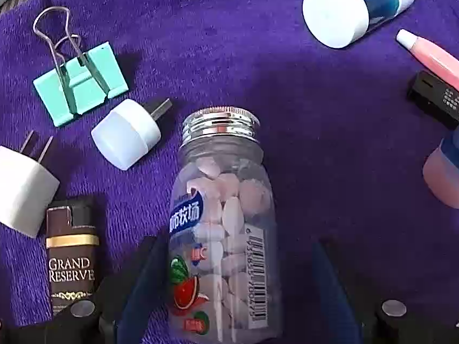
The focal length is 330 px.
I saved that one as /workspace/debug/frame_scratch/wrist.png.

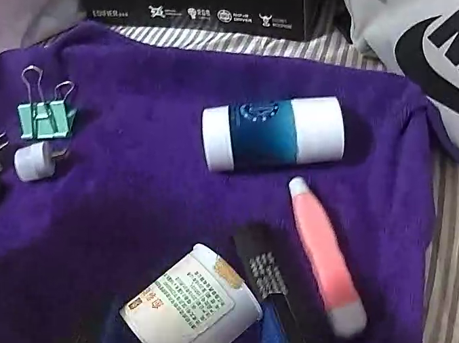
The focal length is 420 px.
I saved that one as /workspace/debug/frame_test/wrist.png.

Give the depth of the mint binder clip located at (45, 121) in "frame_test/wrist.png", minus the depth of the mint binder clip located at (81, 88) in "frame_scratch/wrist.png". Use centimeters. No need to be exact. 14 cm
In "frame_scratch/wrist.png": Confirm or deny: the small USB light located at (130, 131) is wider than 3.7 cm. no
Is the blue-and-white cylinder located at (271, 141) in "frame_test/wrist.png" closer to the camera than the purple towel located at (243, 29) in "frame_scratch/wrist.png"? no
